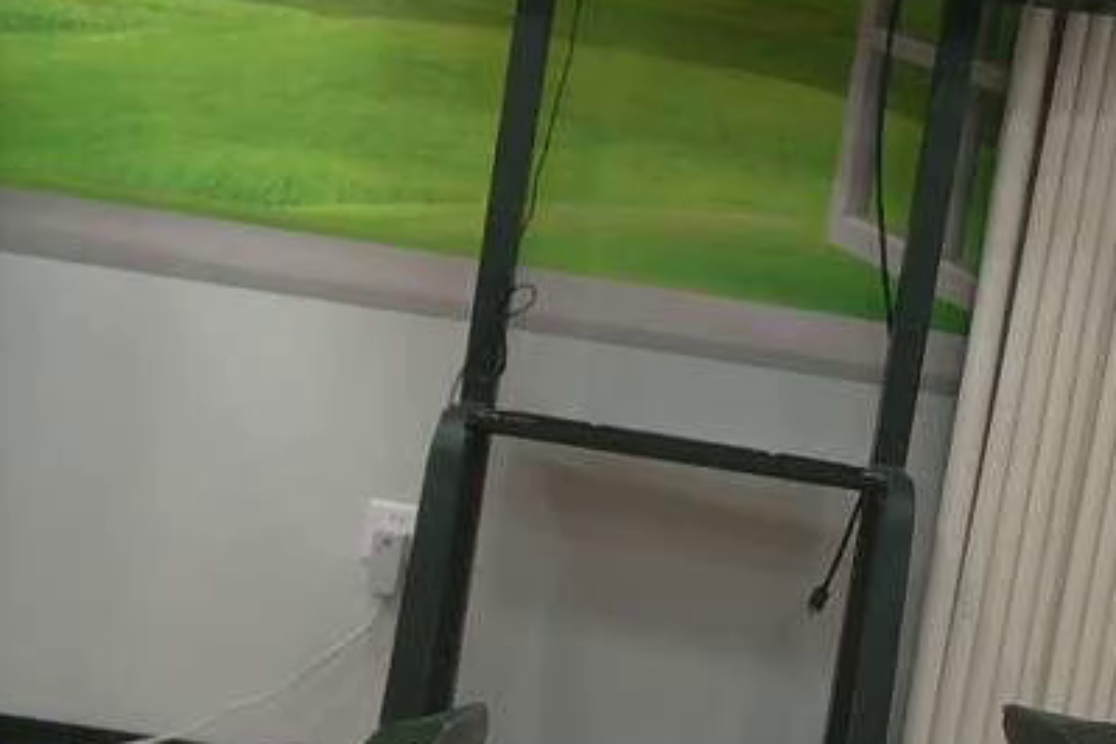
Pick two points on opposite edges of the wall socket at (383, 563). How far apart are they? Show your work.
Real size ≈ 12.8 cm
Endpoints: (378, 597), (393, 503)
Size in the image = sqrt((393 - 378)^2 + (597 - 503)^2) = 95 px
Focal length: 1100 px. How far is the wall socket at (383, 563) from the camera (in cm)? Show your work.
Distance = focal length * real size / size in the image = 1100 * 12.8 / 95 = 148.2 cm
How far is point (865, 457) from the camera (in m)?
1.491
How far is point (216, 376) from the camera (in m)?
1.467
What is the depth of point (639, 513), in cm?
149.9
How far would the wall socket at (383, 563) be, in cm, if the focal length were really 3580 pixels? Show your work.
Distance = focal length * real size / size in the image = 3580 * 12.8 / 95 = 482.4 cm
